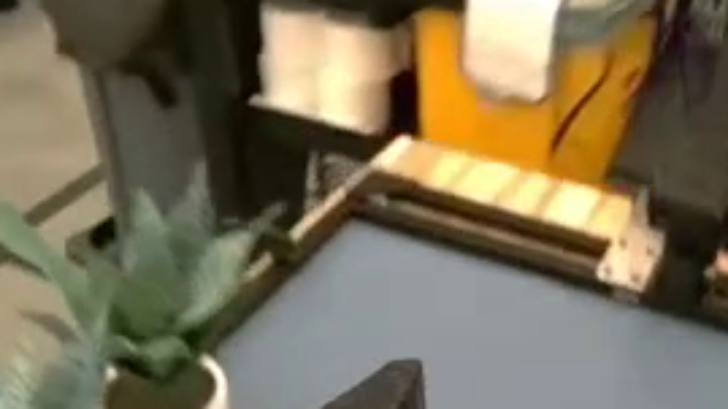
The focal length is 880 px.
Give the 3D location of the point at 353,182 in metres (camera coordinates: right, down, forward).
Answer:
(-0.007, -0.025, 1.050)

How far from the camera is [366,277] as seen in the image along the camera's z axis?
35.99 inches

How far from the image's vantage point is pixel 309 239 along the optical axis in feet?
3.10

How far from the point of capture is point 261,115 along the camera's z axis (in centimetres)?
137.5

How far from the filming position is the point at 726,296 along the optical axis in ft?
2.72

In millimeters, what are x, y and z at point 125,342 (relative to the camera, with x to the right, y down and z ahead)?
(-143, 86, 573)

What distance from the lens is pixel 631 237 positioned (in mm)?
914

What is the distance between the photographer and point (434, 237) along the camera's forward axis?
970mm

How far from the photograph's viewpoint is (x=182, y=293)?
636 millimetres

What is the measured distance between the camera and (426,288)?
0.90m

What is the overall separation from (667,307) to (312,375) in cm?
35.3

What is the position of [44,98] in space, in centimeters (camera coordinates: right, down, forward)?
(-108.5, -36.3, 332.6)

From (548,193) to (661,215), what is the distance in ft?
0.79

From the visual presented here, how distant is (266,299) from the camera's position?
34.85 inches
